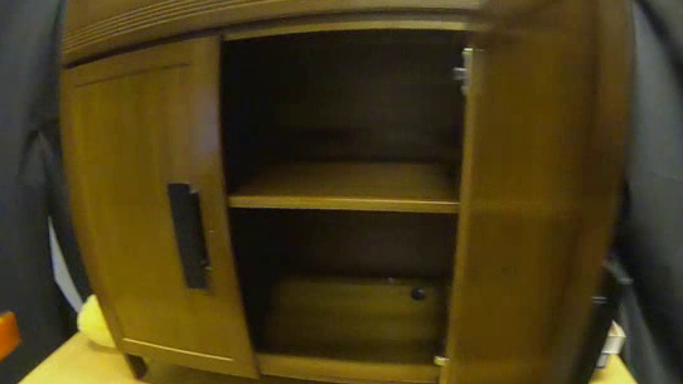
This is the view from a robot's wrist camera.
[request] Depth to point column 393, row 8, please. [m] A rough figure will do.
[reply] 0.37 m
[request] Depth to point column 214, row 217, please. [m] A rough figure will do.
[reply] 0.48 m
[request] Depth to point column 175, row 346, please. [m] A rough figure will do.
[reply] 0.56 m
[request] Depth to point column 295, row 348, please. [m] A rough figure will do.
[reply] 0.56 m
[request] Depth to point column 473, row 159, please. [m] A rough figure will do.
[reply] 0.37 m
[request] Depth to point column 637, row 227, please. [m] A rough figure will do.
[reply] 0.89 m
